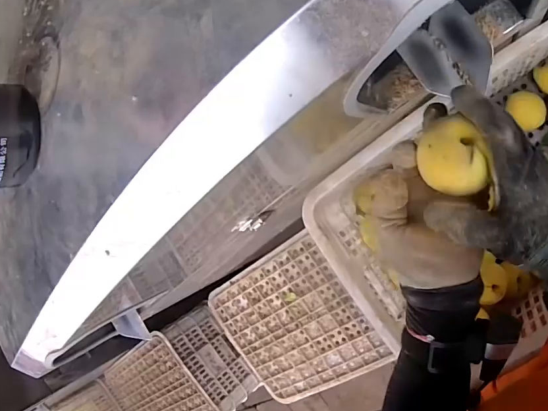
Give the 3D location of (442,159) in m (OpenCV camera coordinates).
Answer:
(0.122, -0.034, 0.278)

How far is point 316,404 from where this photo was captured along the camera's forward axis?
1.560 meters

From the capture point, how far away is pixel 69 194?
0.326 m

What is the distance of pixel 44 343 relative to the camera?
44.1 cm

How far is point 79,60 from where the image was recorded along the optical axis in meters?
0.305

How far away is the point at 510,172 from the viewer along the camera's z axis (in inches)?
9.56

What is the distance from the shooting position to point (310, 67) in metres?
0.229

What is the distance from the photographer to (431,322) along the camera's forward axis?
0.317 m

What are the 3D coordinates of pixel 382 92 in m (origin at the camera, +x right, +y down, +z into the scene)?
(0.112, -0.121, 0.410)

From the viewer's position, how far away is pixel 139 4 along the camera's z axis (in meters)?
0.263

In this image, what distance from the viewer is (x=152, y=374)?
118.4 cm
